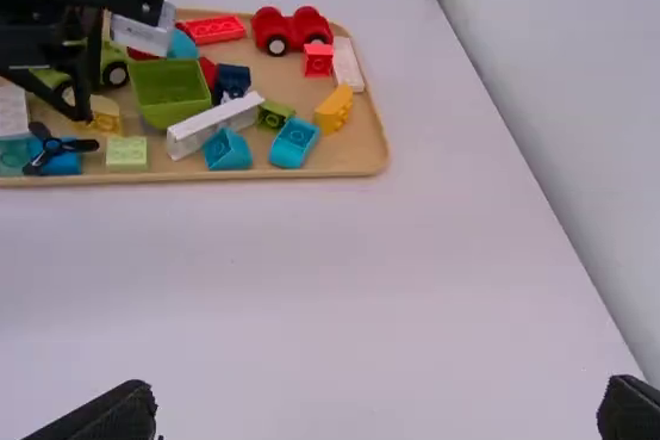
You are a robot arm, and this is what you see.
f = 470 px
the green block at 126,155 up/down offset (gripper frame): 0.04 m down
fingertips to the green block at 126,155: 0.39 m
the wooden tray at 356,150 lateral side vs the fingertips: left
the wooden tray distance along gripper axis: 0.42 m
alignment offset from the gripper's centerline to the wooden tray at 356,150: 0.03 m to the left / 0.07 m down
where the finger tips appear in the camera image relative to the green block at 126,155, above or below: below
